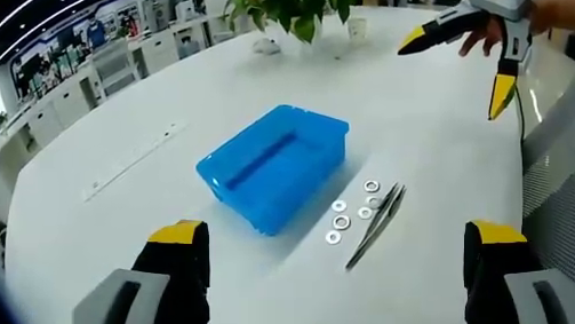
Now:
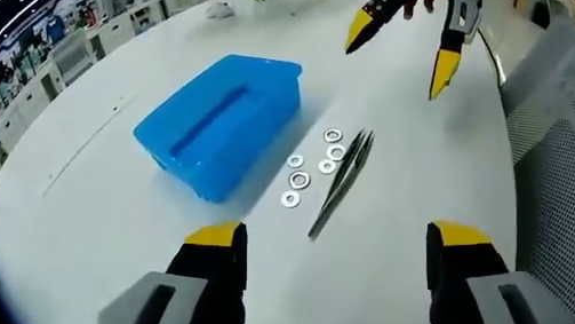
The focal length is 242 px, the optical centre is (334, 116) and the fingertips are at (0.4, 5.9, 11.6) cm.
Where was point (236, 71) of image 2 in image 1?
[288, 121]
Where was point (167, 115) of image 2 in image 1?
[226, 154]
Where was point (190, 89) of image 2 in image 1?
[246, 134]
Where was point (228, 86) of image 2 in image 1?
[279, 133]
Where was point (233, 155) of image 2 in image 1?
[289, 199]
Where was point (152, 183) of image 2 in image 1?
[208, 212]
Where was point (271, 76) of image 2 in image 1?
[321, 130]
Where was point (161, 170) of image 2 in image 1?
[218, 201]
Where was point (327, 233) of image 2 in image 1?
[362, 266]
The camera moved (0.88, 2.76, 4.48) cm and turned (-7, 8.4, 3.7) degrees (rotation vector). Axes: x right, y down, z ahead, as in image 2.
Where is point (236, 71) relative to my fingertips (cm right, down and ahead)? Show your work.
Match in image 1: (288, 121)
Lens distortion: too large to triangulate
Depth ≈ 30.5 cm
Right of the camera ≈ -13.4 cm
Down from the camera ≈ -6.1 cm
Offset = (right, down, depth) - fingertips = (-13.4, -6.1, 30.5) - (0.4, 5.9, 11.6) = (-13.8, -12.0, 18.9) cm
Is that point where the fingertips would close? no
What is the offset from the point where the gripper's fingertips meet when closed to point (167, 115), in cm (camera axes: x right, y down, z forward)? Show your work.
Match in image 1: (226, 154)
Lens distortion: too large to triangulate
Depth ≈ 22.2 cm
Right of the camera ≈ -18.6 cm
Down from the camera ≈ -0.2 cm
Offset = (right, down, depth) - fingertips = (-18.6, -0.2, 22.2) - (0.4, 5.9, 11.6) = (-19.0, -6.1, 10.6) cm
Is that point where the fingertips would close? no
